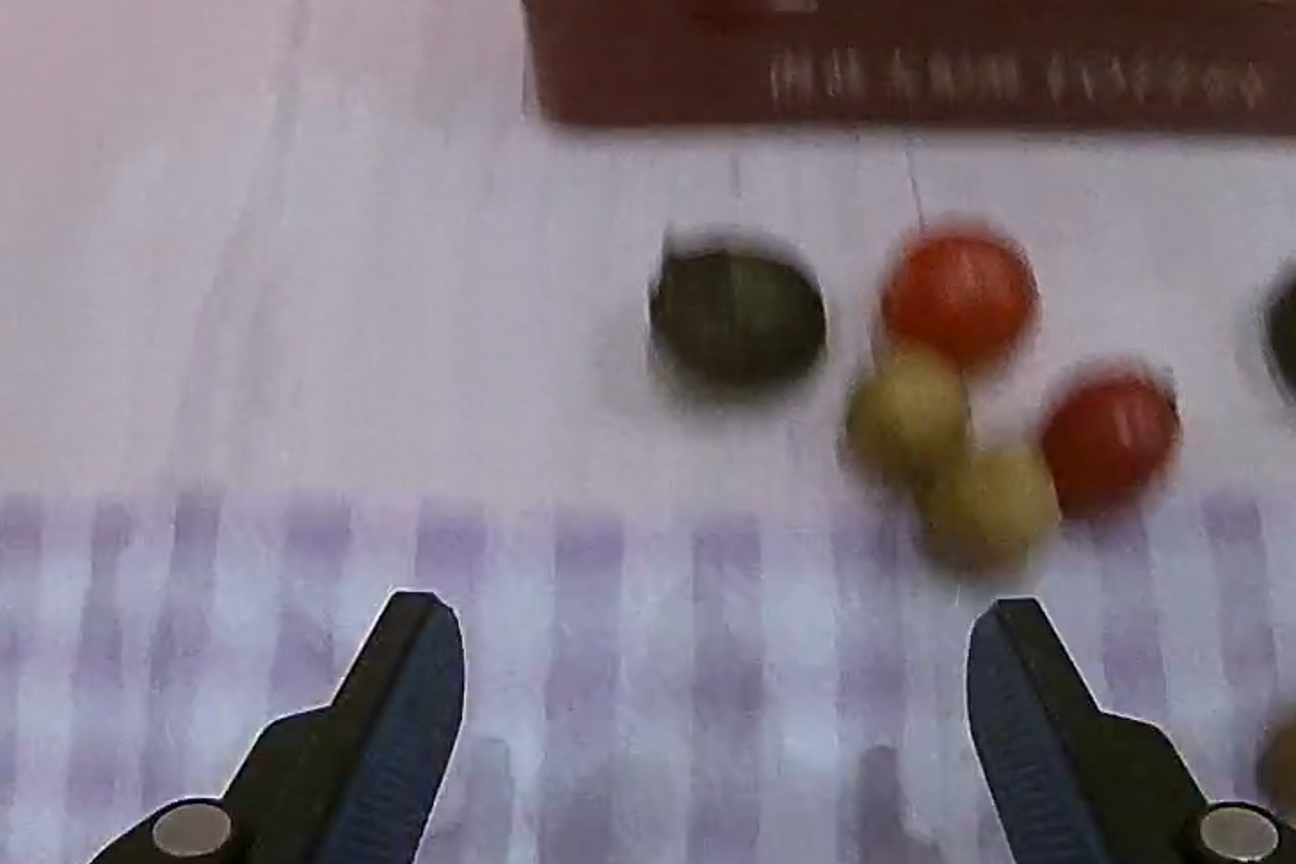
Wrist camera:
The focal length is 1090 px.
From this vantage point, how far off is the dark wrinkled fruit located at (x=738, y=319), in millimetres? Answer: about 192 mm
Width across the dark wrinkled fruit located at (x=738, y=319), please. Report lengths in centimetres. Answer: about 3.2 cm
